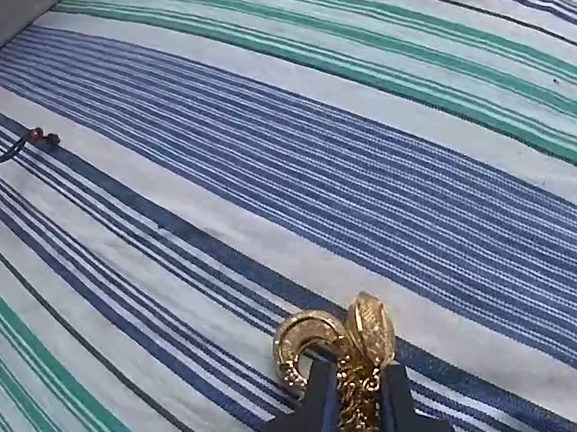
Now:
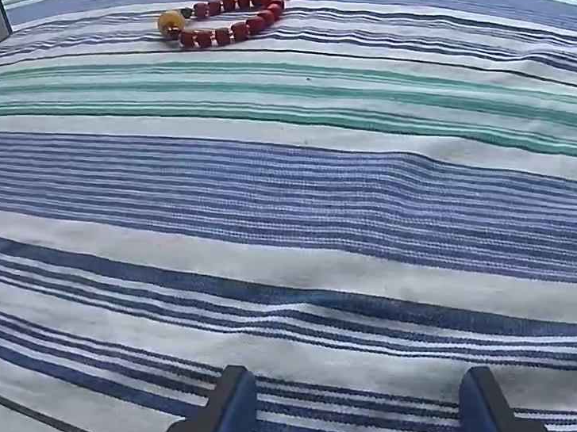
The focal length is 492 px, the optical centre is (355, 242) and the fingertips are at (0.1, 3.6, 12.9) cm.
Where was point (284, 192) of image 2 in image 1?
[510, 252]
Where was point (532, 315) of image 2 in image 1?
out of view
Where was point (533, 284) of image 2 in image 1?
out of view
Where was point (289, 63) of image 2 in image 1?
[533, 48]
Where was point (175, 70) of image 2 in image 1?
[396, 20]
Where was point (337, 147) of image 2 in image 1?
[576, 201]
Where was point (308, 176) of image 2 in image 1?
[539, 237]
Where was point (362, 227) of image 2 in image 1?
out of view
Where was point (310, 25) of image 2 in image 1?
out of view
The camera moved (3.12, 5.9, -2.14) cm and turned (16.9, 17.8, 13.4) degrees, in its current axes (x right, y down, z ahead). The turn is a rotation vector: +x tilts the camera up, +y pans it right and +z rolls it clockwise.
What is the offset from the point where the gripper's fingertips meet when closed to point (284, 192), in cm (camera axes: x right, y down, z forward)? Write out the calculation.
Same point in image 1: (510, 252)
Lens distortion: small
Corrected for the turn = (510, 252) rotated by (-16.9, -17.8, -13.4) degrees = (371, 379)
Parallax in y = 379 - 192 = 187 px
Pixels from centre = 379 - 242 = 137 px
Depth = (focal length * move down - pixels from centre * move ahead) / parallax = (492 * 5.9 - 137 * (-2.14)) / 187 = (2902.8 - (-293.18)) / 187 = 3195.98 / 187 = 17.1 cm
Right of the camera = (x - centre x) * depth / focal length = (284 - 355) * 17.1 / 492 = -2.5 cm
Down from the camera = (y - centre y) * depth / focal length = (192 - 242) * 17.1 / 492 = -1.7 cm
Offset = (right, down, depth) - fingertips = (-2.5, -1.7, 17.1) - (0.1, 3.6, 12.9) = (-2.6, -5.3, 4.2) cm
If I closed now, would that point be between the fingertips? no
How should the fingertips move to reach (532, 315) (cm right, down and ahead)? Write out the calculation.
Same point in image 1: out of view, so can't triangulate
Depth: about 13.6 cm
Right of the camera: about 5.2 cm
Down from the camera: about 2.1 cm
Offset = (right, down, depth) - fingertips = (5.2, 2.1, 13.6) - (0.1, 3.6, 12.9) = (5.1, -1.5, 0.7) cm
If I closed now, would that point be between the fingertips? no
